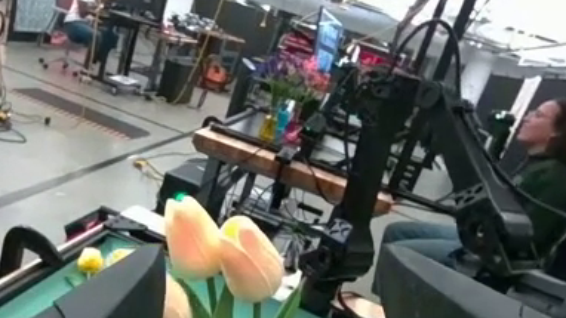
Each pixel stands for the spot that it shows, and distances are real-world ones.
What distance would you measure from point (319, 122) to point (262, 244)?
175.6 cm

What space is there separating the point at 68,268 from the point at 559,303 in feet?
2.036

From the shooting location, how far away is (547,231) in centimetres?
198.2

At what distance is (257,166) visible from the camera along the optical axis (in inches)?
71.11

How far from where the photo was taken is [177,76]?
5782 mm

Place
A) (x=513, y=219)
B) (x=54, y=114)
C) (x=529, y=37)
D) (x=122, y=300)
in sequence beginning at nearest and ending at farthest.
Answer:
(x=122, y=300) → (x=513, y=219) → (x=54, y=114) → (x=529, y=37)

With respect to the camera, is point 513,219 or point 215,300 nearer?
point 215,300

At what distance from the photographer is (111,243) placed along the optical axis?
2.563 ft

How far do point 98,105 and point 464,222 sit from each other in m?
4.943

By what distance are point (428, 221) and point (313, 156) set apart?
1.746ft

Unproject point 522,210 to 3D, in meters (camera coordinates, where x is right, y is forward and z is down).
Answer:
(0.276, 0.583, 0.061)

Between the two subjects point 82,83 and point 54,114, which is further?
point 82,83

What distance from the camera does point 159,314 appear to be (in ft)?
0.310

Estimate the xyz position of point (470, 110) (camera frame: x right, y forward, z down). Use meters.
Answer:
(0.234, 0.637, -0.061)

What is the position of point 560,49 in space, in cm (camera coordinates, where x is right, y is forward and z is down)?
(263.9, 492.6, -104.0)

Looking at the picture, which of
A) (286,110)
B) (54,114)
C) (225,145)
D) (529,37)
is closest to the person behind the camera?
(225,145)

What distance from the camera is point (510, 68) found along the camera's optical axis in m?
5.091

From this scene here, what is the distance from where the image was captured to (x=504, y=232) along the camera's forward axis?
1.781 feet

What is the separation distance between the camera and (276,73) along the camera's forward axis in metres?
2.111

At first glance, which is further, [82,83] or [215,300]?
[82,83]

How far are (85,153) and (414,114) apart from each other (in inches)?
134.47

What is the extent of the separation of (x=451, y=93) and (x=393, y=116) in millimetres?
88

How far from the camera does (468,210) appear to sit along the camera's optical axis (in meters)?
0.577
